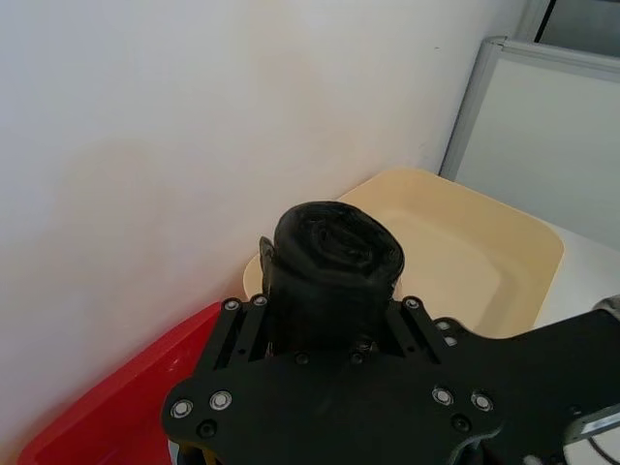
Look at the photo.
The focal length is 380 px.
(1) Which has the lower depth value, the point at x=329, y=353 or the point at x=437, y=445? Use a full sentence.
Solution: Of the point at x=329, y=353 and the point at x=437, y=445, the one in front from the camera's view is the point at x=437, y=445.
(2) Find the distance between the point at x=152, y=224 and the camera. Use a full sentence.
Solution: Seen from the camera, the point at x=152, y=224 lies at a depth of 27.7 cm.
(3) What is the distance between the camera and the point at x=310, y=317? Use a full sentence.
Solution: The z-distance from the camera to the point at x=310, y=317 is 12.7 cm.
